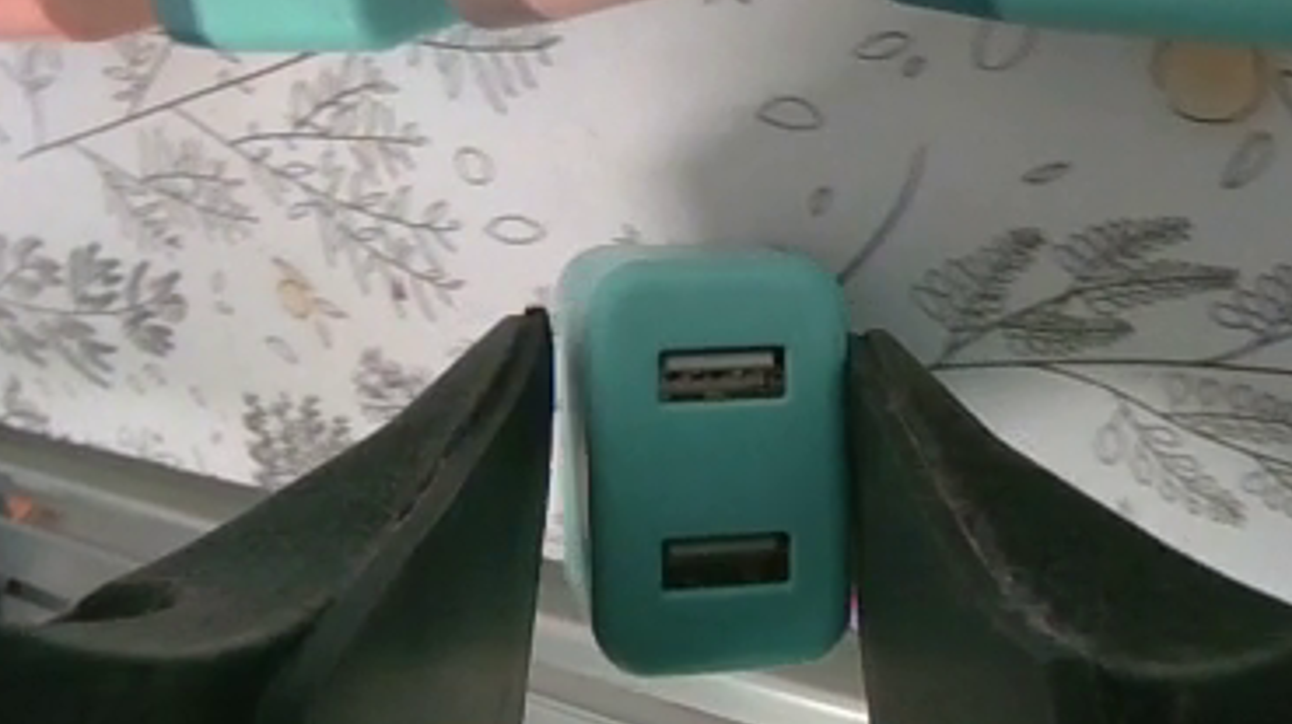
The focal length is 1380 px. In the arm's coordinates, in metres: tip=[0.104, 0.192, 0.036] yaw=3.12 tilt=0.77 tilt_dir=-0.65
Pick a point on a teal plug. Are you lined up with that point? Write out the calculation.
Teal plug: pixel (709, 505)
Spot straight below the gripper: (836, 263)
Offset right in the image ≈ 0.014 m (as if seen from straight overhead; perspective puts the point's pixel left of the landing spot)
Offset up in the image ≈ -0.003 m
Image right, in the arm's axes = (cos(yaw), sin(yaw)) = (cos(3.12), sin(3.12)) = (-1.000, 0.022)
Image up, in the arm's axes = (-sin(yaw), cos(yaw)) = (-0.022, -1.000)
Move = offset right * image right + offset up * image up = 0.014 * (-1.000, 0.022) + (-0.003) * (-0.022, -1.000) = (-0.014, 0.003) m
Goal = tip + move = (0.104, 0.192) + (-0.014, 0.003) = (0.090, 0.195) m
Length of the move = sqrt((-0.014)^2 + 0.003^2) = 0.014 m
Lined up (within 0.02 m)? 0.014 < 0.02, so yes
